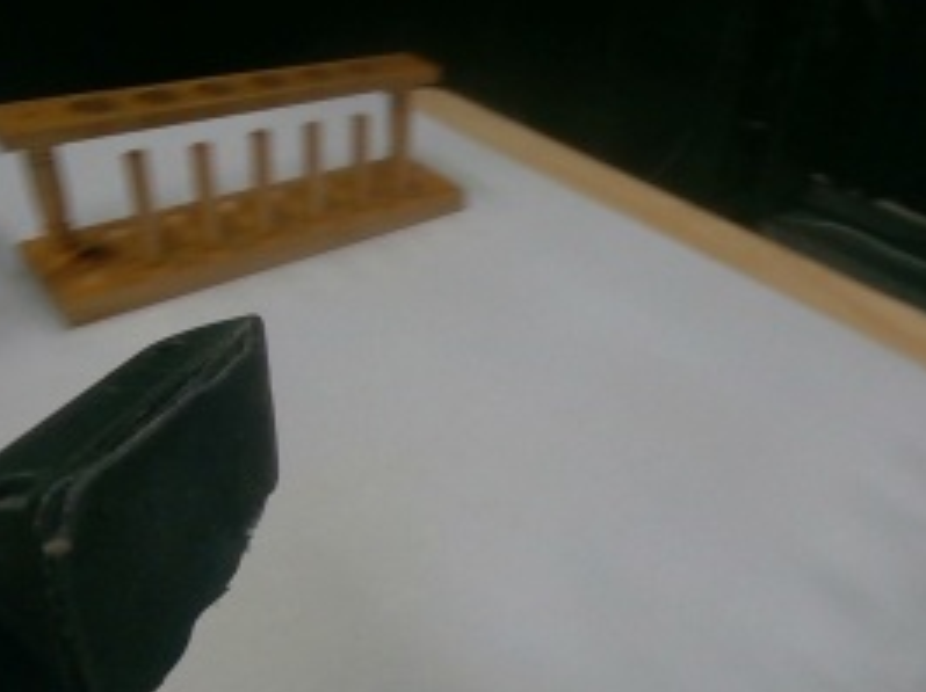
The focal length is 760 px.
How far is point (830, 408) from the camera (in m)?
0.373
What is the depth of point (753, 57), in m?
1.584
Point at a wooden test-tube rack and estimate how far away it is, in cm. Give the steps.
Position in the image: (109, 266)
Opposite edges: (202, 79), (240, 273)
Size in pixels = sqrt((240 - 202)^2 + (273 - 79)^2) = 198 px
Real size: about 10.5 cm
Distance = focal length * real size / size in pixels = 760 * 10.5 / 198 = 40.3 cm
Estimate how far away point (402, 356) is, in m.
0.366
